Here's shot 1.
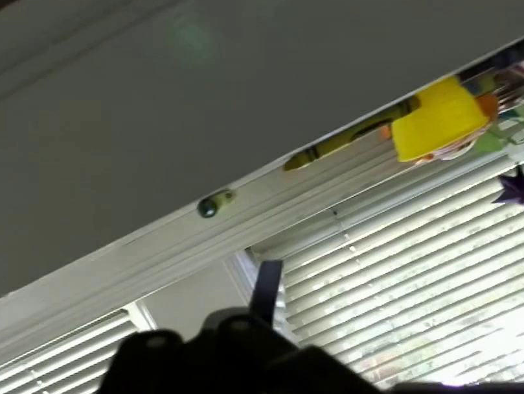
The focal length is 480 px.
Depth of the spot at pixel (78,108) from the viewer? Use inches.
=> 7.0
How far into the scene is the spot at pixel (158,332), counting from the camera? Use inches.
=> 4.4
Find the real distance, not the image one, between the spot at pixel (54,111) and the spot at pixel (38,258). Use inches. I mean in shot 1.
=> 2.2
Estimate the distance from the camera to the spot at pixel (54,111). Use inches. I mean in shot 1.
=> 7.1
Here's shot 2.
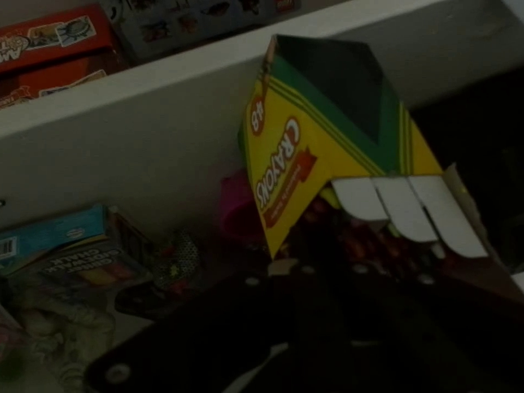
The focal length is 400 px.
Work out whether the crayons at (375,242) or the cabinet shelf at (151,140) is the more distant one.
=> cabinet shelf
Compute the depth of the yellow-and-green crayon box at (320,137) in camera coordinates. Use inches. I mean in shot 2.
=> 6.4
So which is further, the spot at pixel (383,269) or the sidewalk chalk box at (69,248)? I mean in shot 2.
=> sidewalk chalk box at (69,248)
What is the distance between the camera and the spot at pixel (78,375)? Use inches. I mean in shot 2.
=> 13.6
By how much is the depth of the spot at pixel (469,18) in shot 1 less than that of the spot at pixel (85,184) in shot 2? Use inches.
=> 3.6
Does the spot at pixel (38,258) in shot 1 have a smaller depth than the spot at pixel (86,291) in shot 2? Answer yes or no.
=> Yes.
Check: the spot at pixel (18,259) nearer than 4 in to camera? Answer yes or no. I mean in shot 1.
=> No.
